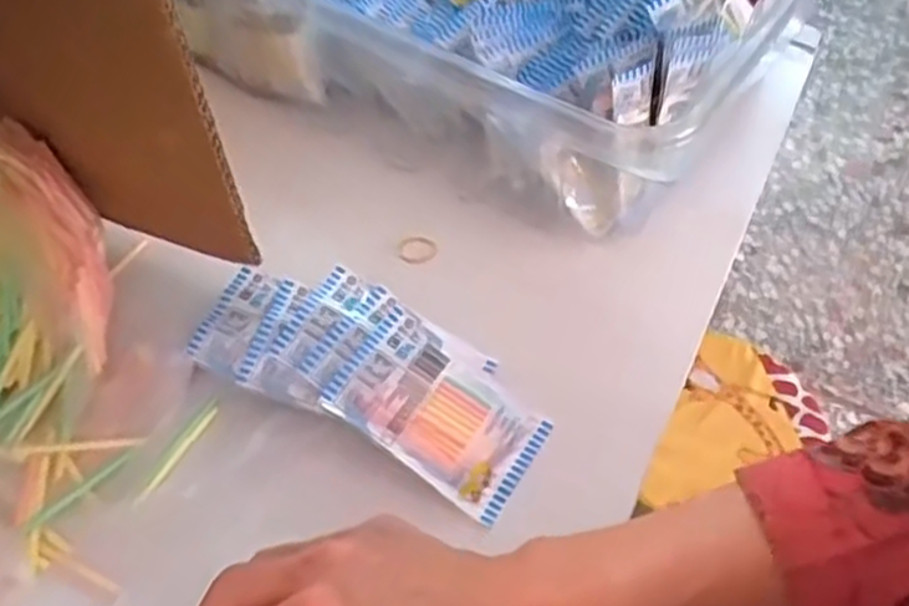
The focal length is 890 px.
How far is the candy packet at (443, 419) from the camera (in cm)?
44.4
